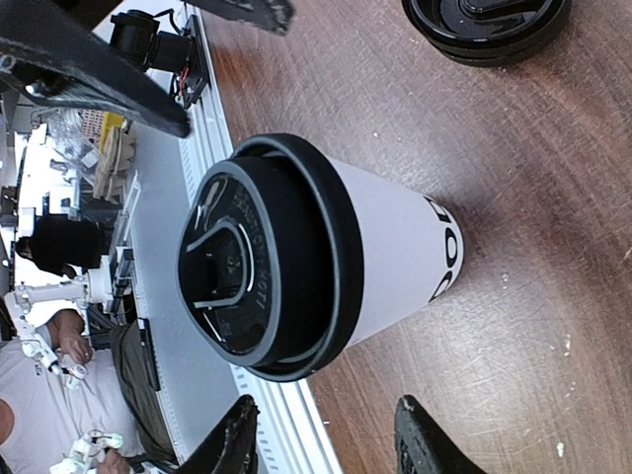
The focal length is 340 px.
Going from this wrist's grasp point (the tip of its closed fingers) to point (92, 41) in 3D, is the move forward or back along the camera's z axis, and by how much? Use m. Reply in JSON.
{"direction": "back", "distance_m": 0.036}

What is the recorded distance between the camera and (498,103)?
15.4 centimetres

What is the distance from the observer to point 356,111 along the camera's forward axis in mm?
226

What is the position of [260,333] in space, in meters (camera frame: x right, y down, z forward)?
(-0.018, 0.029, 0.095)

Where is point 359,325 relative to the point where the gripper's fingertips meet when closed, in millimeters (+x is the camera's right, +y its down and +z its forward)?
(10, -27, 8)

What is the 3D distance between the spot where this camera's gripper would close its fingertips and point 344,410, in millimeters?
168

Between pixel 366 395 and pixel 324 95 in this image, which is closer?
pixel 366 395

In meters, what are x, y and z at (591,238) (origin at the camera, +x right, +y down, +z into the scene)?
(0.127, 0.002, 0.122)

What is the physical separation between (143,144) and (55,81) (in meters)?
0.66

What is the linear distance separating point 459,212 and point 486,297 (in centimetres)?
4.9

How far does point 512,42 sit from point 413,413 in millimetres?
149

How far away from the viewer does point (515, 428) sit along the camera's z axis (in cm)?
14.3

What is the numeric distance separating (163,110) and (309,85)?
215 millimetres

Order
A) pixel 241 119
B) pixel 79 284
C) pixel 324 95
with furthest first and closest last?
pixel 79 284, pixel 241 119, pixel 324 95

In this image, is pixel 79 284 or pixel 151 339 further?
pixel 79 284

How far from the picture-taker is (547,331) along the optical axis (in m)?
0.14

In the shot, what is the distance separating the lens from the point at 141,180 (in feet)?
2.13

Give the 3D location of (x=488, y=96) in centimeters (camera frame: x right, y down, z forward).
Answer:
(9.2, -7.6, 15.8)

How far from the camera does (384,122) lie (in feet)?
0.69

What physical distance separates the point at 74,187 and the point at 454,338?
12.826ft

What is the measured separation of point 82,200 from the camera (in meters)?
2.87

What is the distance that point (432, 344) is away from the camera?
0.19 m

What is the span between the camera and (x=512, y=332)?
151 millimetres

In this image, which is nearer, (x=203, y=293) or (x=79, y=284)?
(x=203, y=293)

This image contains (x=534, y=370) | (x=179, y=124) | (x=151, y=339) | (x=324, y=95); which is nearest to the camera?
(x=179, y=124)

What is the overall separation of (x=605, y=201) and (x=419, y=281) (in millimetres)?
100

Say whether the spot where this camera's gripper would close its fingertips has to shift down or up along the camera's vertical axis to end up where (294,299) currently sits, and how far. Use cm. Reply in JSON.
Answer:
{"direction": "up", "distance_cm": 3.7}
